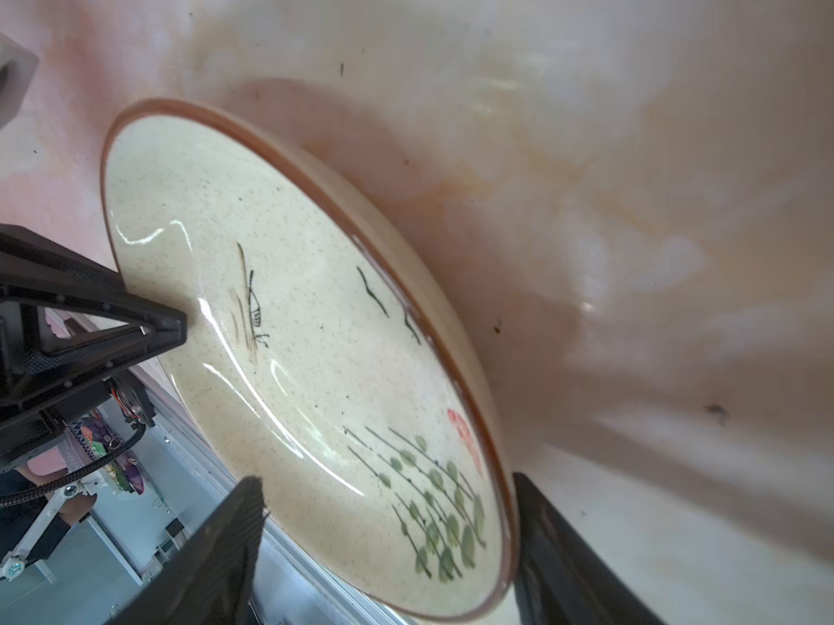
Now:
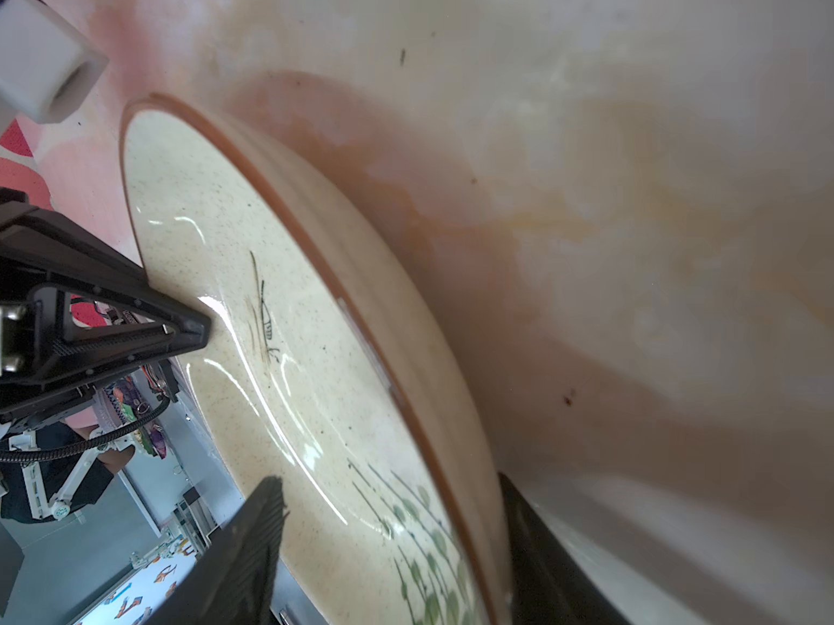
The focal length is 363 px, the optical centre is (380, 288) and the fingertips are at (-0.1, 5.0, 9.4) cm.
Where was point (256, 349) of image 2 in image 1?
[240, 338]
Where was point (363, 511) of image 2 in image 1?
[359, 471]
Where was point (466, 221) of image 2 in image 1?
[405, 196]
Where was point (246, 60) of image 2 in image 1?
[209, 80]
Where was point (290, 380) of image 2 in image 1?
[281, 362]
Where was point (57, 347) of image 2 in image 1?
[33, 361]
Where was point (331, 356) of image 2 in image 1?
[329, 334]
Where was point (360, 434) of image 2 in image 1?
[357, 400]
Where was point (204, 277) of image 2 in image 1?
[182, 272]
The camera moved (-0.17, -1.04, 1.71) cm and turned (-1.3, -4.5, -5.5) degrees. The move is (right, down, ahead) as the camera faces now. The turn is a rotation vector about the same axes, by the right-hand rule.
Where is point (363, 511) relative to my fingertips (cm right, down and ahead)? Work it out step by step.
Match in image 1: (359, 471)
Lens distortion: small
Without the rotation = (359, 471) rotated by (1.3, 4.5, 5.5) degrees = (371, 459)
Parallax in y = 459 − 511 = -52 px
Pixels from centre = 459 − 288 = 171 px
Depth = (focal length × move down − pixels from centre × move ahead) / parallax = (363 × (-1.04) − 171 × 1.71) / (-52) = (-377.52 − 292.41) / (-52) = -669.93 / (-52) = 12.9 cm
Right of the camera ≈ -0.6 cm
Down from the camera ≈ 7.4 cm
From the fingertips = (right, down, depth) − fingertips = (-0.6, 7.4, 12.9) − (-0.1, 5.0, 9.4) = (-0.5, 2.4, 3.5) cm
Is that point where the fingertips would close? no
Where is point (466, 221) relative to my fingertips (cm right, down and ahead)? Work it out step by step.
Match in image 1: (405, 196)
Lens distortion: small
Without the rotation = (405, 196) rotated by (1.3, 4.5, 5.5) degrees = (443, 191)
Parallax in y = 191 − 221 = -30 px
Pixels from centre = 191 − 288 = -97 px
Depth = (focal length × move down − pixels from centre × move ahead) / parallax = (363 × (-1.04) − (-97) × 1.71) / (-30) = (-377.52 − (-165.87)) / (-30) = -211.65 / (-30) = 7.1 cm
Right of the camera = (x − centre x) × depth / focal length = (466 − 380) × 7.1 / 363 = 1.7 cm
Down from the camera = (y − centre y) × depth / focal length = (221 − 288) × 7.1 / 363 = -1.3 cm
From the fingertips = (right, down, depth) − fingertips = (1.7, -1.3, 7.1) − (-0.1, 5.0, 9.4) = (1.8, -6.3, -2.3) cm
Is that point where the fingertips would close? no
